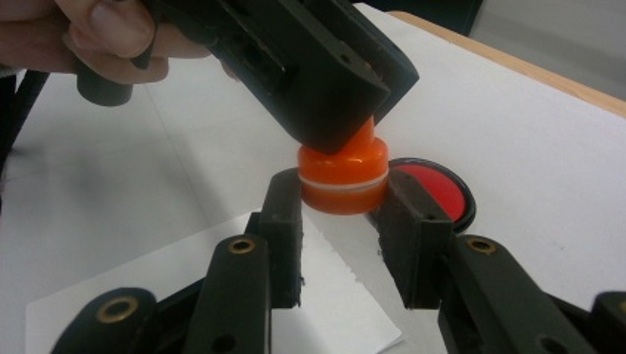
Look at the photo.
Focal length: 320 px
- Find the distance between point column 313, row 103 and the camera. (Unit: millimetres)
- Approximately 77 millimeters.
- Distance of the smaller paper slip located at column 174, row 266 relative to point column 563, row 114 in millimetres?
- Approximately 365 millimeters.
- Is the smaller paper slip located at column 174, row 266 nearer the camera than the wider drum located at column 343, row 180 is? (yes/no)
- No.
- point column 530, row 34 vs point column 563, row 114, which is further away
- Point column 530, row 34.
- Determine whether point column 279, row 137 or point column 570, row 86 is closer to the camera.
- Point column 279, row 137.
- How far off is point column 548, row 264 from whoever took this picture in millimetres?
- Approximately 185 millimeters.
